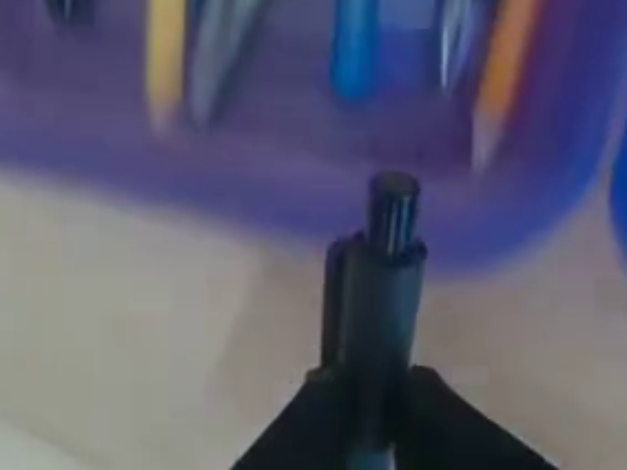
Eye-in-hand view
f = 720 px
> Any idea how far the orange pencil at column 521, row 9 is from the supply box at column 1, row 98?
~112 mm.
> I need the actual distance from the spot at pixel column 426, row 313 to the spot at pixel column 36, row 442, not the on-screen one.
~104 mm.
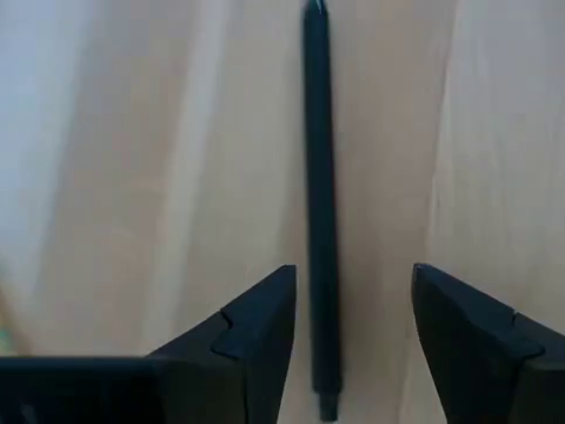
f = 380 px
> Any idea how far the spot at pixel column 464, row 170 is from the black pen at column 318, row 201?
~50 mm.
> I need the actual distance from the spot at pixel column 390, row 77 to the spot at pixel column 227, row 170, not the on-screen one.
~67 mm.
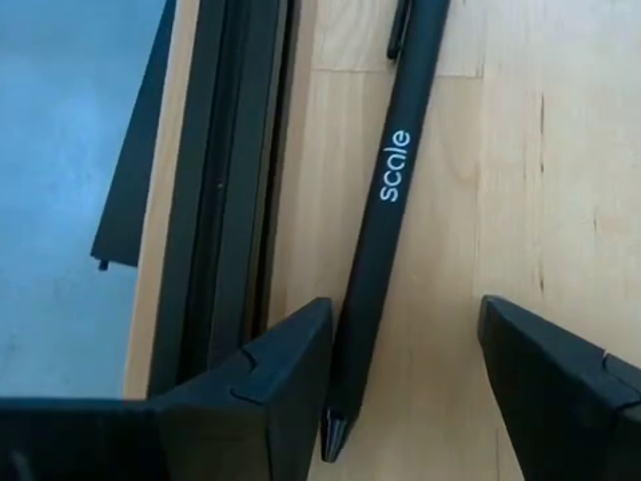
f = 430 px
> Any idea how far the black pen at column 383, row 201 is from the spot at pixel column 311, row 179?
~19 mm.
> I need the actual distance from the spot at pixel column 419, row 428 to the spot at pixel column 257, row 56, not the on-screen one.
~92 mm.
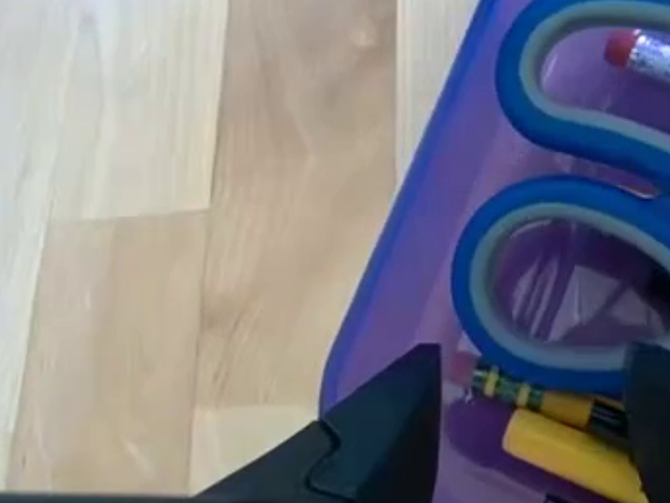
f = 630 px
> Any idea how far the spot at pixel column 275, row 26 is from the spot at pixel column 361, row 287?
~76 mm.
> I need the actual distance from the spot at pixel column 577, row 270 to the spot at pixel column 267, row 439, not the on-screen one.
~76 mm.
